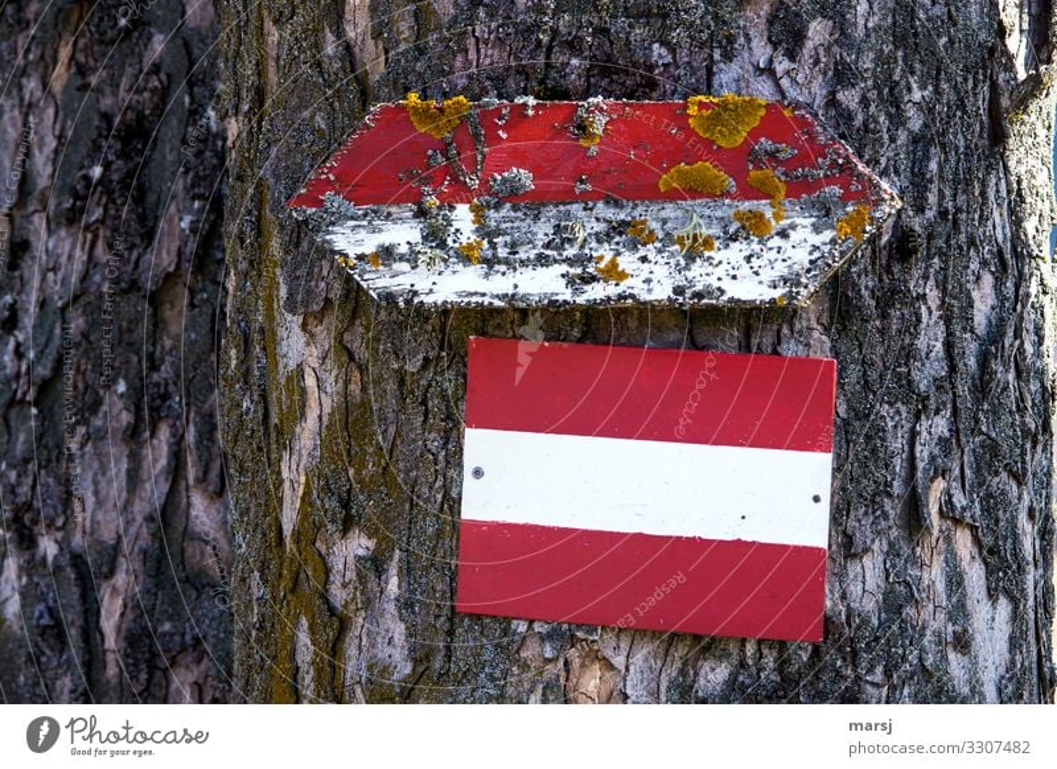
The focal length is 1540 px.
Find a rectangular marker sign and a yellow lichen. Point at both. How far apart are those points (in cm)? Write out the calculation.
Rectangular marker sign: pixel (646, 489), depth ≈ 64.5 cm
Yellow lichen: pixel (726, 116), depth ≈ 61.1 cm
Offset in the image plane ≈ 15.3 cm
Depth offset = 64.5 − 61.1 = 3.4 cm
Straight-line distance = √(offset in the image plane² + depth offset²) = √(15.3² + 3.4²) = 15.7 cm
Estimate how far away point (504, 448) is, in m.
0.65
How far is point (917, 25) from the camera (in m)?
0.63
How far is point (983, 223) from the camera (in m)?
0.65
